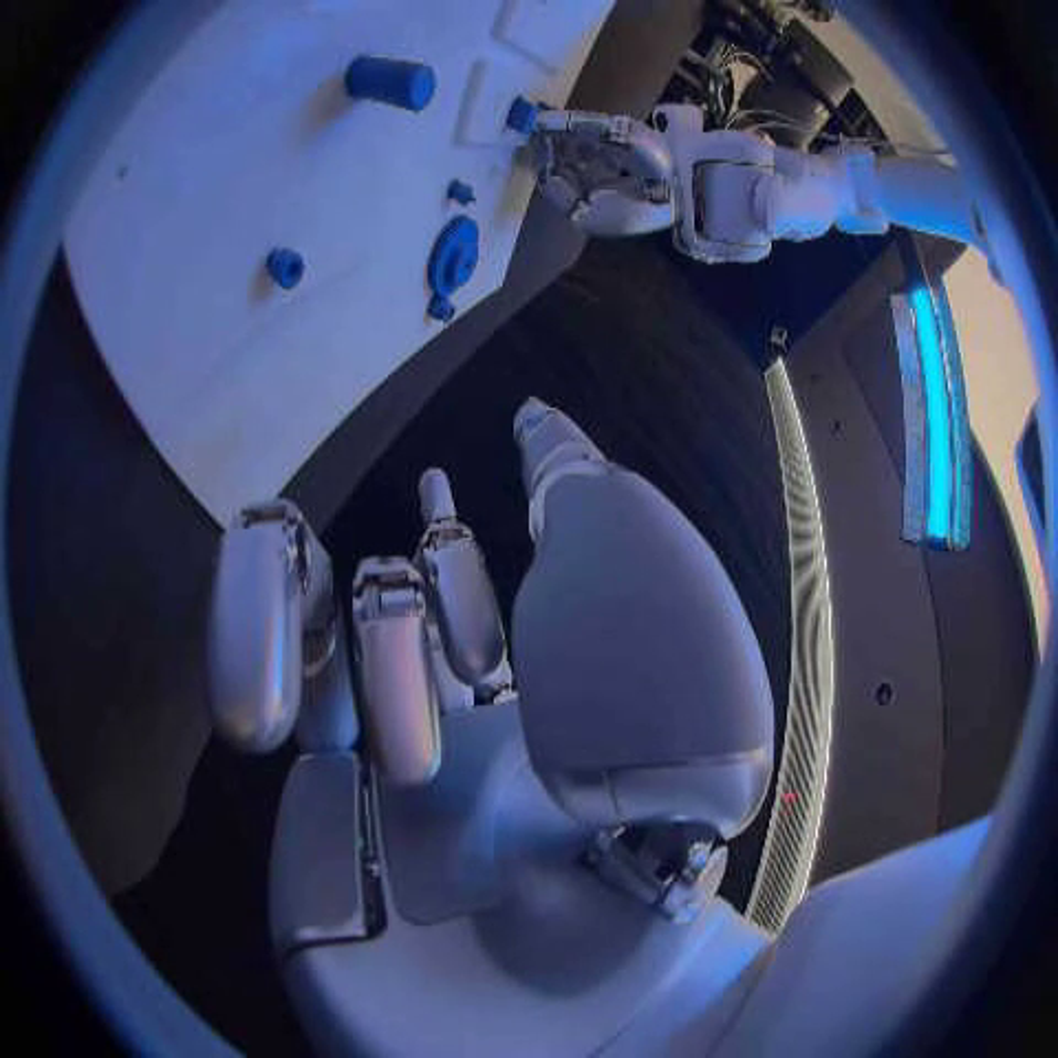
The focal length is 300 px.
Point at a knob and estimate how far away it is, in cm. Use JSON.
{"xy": [452, 252], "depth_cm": 20.3}
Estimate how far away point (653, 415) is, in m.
1.169
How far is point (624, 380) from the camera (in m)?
1.189
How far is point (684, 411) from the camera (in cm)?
125.9
